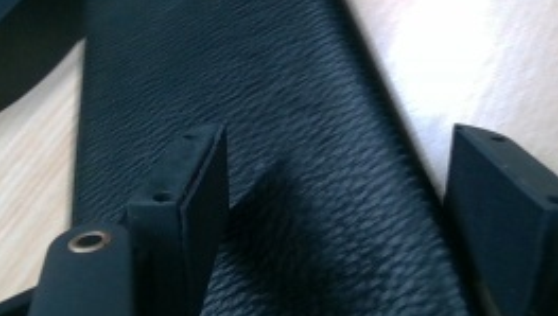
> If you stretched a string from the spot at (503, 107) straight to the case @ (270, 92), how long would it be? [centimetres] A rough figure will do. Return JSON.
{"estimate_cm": 6}
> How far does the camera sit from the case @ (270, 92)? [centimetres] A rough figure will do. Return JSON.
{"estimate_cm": 13}
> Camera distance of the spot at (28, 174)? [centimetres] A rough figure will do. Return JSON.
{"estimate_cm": 18}
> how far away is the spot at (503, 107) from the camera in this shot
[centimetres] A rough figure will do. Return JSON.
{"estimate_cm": 11}
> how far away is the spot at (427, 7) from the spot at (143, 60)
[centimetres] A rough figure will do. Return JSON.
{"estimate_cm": 9}
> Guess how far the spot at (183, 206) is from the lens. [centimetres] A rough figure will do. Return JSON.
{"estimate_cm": 7}
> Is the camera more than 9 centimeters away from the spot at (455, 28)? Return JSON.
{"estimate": true}
